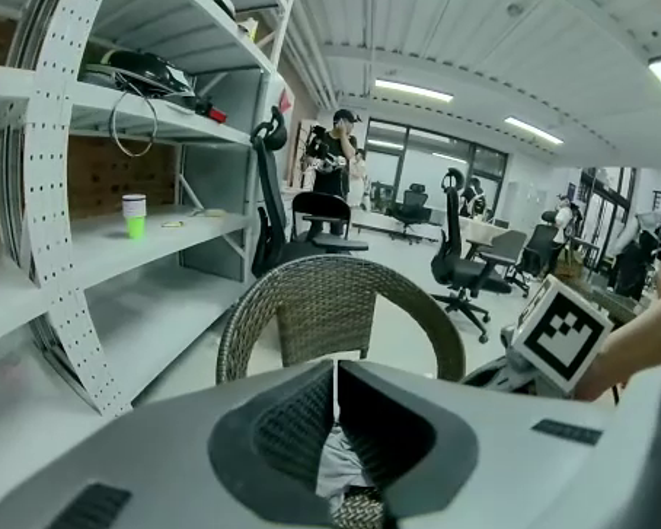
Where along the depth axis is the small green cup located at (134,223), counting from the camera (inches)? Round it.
22 in.
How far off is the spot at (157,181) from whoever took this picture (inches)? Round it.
43 in.
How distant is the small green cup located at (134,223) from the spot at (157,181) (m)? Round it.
0.80 m.
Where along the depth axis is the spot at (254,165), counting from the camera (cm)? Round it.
115 cm.
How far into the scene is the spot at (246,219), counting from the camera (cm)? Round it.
113 cm.
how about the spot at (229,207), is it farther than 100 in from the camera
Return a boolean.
False
